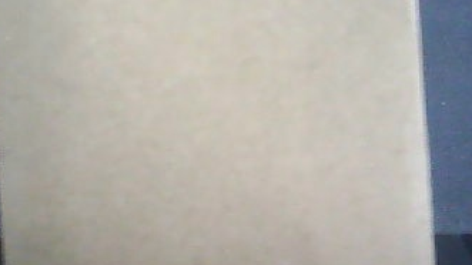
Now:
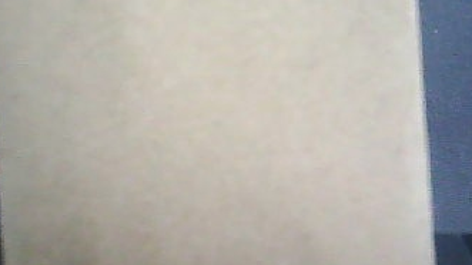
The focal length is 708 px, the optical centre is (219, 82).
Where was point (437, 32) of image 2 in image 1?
[447, 101]
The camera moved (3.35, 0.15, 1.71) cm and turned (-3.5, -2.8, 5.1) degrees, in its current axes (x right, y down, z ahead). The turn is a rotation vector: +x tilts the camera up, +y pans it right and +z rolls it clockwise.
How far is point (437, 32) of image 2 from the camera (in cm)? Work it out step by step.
Match in image 1: (447, 101)
Lens distortion: small
With the camera's turn undone = (447, 101) rotated by (3.5, 2.8, -5.1) degrees = (485, 35)
Shift in x = 485 - 437 = 48 px
Pixels from centre = 485 - 219 = 266 px
Depth = (focal length * move right - pixels from centre * move ahead) / shift = (708 * 3.35 - 266 * 1.71) / 48 = (2371.8 - 454.86) / 48 = 1916.94 / 48 = 39.9 cm
